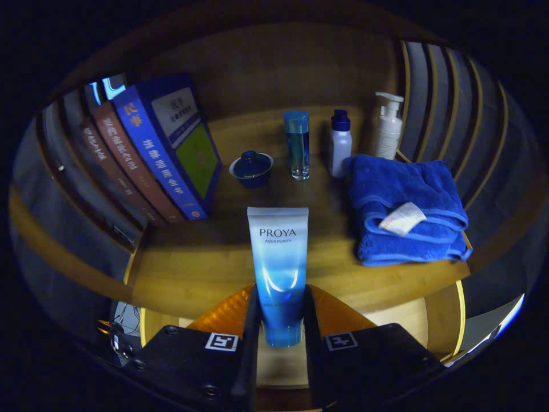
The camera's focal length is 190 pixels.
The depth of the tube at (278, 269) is 10.9 cm.
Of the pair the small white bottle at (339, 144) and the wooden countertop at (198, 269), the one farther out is the small white bottle.
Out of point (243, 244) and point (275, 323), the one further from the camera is point (243, 244).
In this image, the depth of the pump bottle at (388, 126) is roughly 22.2 cm.
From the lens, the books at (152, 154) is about 18.8 cm away.
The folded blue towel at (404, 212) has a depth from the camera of 15.2 cm.
